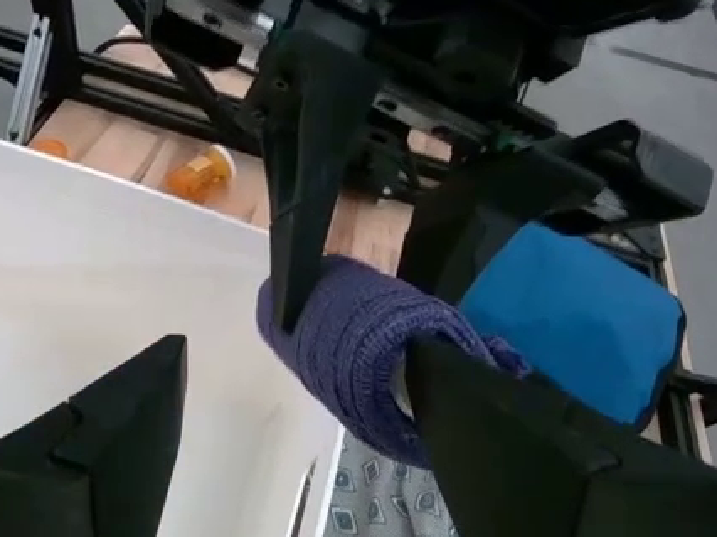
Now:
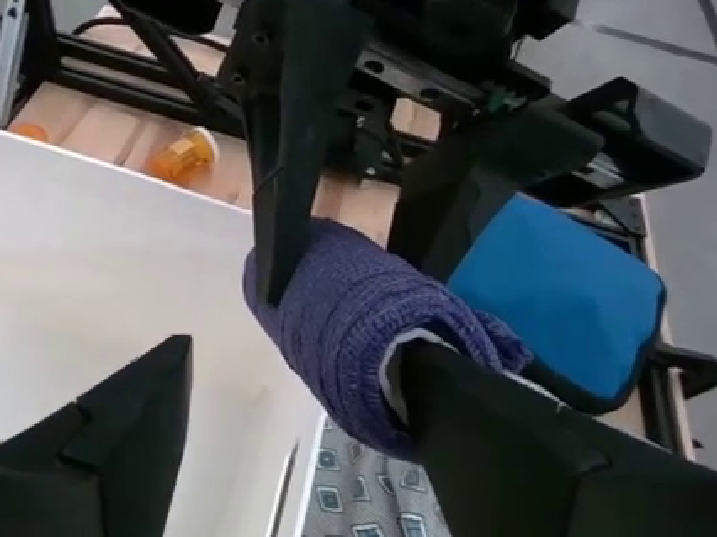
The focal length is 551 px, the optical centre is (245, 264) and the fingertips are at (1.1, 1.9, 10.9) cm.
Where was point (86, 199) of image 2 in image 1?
[108, 216]
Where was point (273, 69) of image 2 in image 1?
[292, 109]
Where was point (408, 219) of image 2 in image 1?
[416, 249]
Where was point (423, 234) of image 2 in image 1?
[432, 262]
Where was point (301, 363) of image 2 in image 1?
[316, 378]
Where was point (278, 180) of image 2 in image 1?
[294, 215]
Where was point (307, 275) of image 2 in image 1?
[321, 298]
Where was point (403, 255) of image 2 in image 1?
[411, 281]
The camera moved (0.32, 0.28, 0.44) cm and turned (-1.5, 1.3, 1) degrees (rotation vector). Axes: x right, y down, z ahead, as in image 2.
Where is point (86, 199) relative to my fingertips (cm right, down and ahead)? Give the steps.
Same point in image 1: (108, 216)
Lens distortion: small
Without the rotation = (108, 216) rotated by (1.5, -1.3, -1) degrees = (93, 204)
Parallax in x = 93 − 86 = 7 px, too small to triangulate
Depth ≈ 34.7 cm
Right of the camera = (x − centre x) × depth ÷ focal length = (86 − 245) × 34.7 ÷ 551 = -10.0 cm
Down from the camera = (y − centre y) × depth ÷ focal length = (199 − 264) × 34.7 ÷ 551 = -4.1 cm
From the fingertips = (right, down, depth) − fingertips = (-10.0, -4.1, 34.7) − (1.1, 1.9, 10.9) = (-11.1, -6.0, 23.8) cm
Would the fingertips close on that exact spot? no
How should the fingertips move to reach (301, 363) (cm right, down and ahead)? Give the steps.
Same point in image 1: (316, 378)
Lens distortion: small, but the parallax is too slight for a reliable depth
Depth ≈ 13.5 cm
Right of the camera = (x − centre x) × depth ÷ focal length = (301 − 245) × 13.5 ÷ 551 = 1.4 cm
Down from the camera = (y − centre y) × depth ÷ focal length = (363 − 264) × 13.5 ÷ 551 = 2.4 cm
From the fingertips = (right, down, depth) − fingertips = (1.4, 2.4, 13.5) − (1.1, 1.9, 10.9) = (0.3, 0.5, 2.6) cm
Would the fingertips close on that exact spot? no
